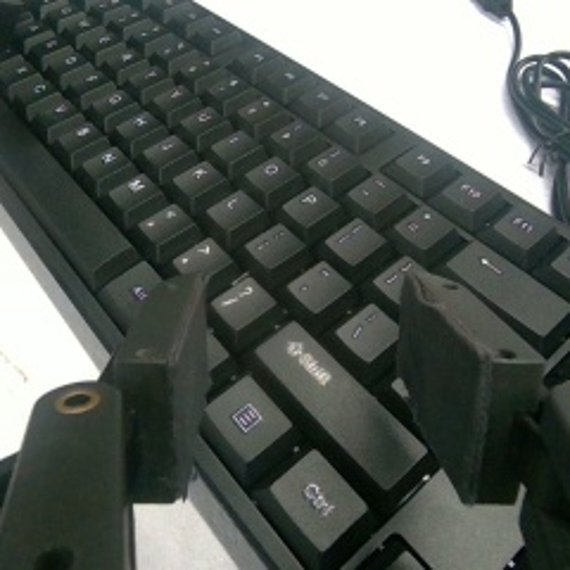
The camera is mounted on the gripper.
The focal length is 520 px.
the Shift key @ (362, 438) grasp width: 1.6 cm
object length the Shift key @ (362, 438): 4.7 cm
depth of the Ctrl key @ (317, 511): 10.8 cm
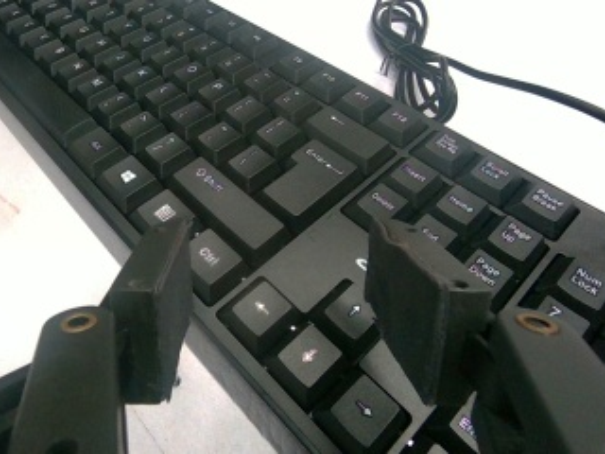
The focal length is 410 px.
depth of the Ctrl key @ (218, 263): 13.0 cm
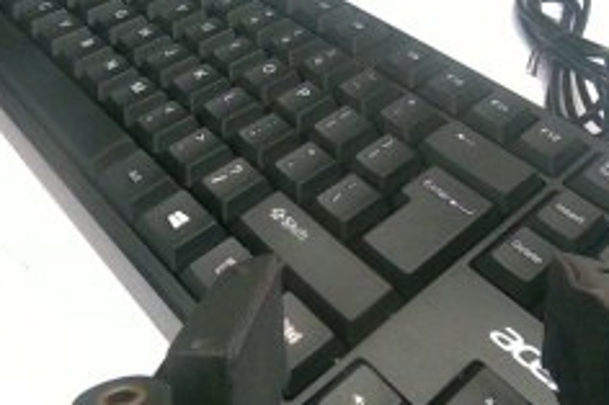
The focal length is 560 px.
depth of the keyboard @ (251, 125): 17.3 cm
